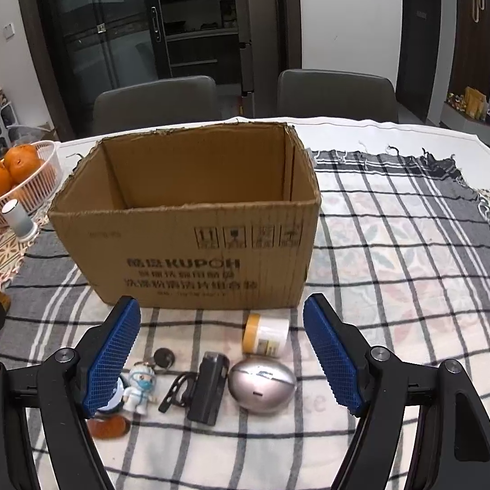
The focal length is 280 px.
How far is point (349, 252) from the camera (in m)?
0.33
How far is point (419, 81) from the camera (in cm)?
214.3
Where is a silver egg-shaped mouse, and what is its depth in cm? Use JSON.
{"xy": [262, 383], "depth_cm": 20.9}
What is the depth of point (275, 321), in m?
0.24
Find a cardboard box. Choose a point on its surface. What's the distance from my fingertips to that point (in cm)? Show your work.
Where the fingertips would meet: pixel (222, 302), depth ≈ 12.9 cm
Cardboard box: pixel (188, 218), depth ≈ 19.8 cm
Ahead = object depth − fingertip depth = 19.8 − 12.9 = 6.9 cm
Right of the fingertips ≈ -2.4 cm
Down from the fingertips ≈ -4.2 cm
Total distance = √(ahead² + right² + down²) = √(6.9² + (-2.4)² + (-4.2)²) = 8.4 cm
